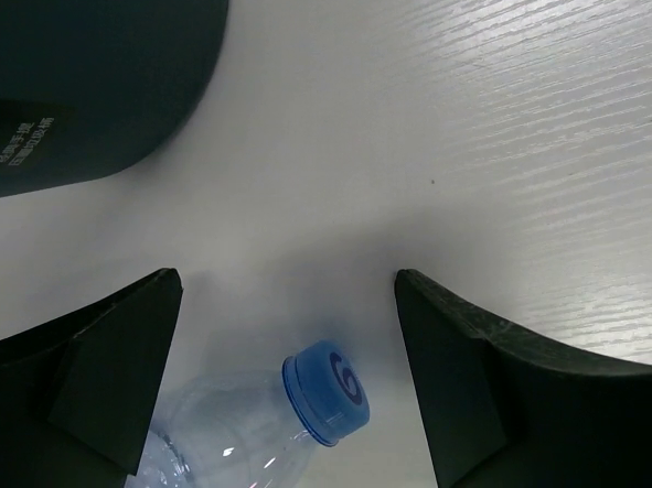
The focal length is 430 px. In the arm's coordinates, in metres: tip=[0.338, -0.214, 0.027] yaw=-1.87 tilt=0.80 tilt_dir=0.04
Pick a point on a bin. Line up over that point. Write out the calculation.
Bin: at (66, 58)
Going straight down, the gripper lands at: (298, 267)
Error right in the image ≈ -0.031 m
Error up in the image ≈ 0.064 m
Image right, in the arm's axes = (cos(yaw), sin(yaw)) = (cos(-1.87), sin(-1.87)) = (-0.295, -0.956)
Image up, in the arm's axes = (-sin(yaw), cos(yaw)) = (0.956, -0.295)
Move = error right × image right + error up × image up = -0.031 × (-0.295, -0.956) + 0.064 × (0.956, -0.295) = (0.070, 0.011) m
Target = tip + move = (0.338, -0.214) + (0.070, 0.011) = (0.408, -0.203) m
Distance to move = √(0.070² + 0.011²) = 0.071 m
Lined up to begin with (within 0.02 m)? 0.071 ≥ 0.02, so no
